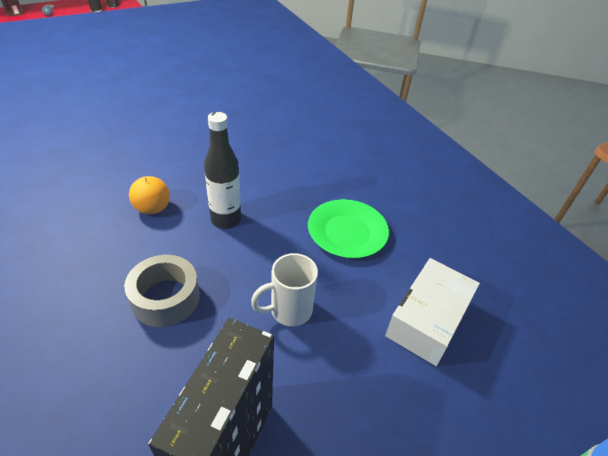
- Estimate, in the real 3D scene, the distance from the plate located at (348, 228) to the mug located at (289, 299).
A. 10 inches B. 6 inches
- A
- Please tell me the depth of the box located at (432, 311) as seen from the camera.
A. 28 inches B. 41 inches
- A
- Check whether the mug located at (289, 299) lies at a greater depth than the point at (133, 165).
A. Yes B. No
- B
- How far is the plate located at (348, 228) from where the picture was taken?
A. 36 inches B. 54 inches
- A
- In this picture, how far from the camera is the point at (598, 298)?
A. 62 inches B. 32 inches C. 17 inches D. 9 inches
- B
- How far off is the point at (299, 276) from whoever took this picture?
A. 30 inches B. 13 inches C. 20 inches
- A
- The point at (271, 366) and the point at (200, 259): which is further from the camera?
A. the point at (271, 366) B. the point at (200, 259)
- B
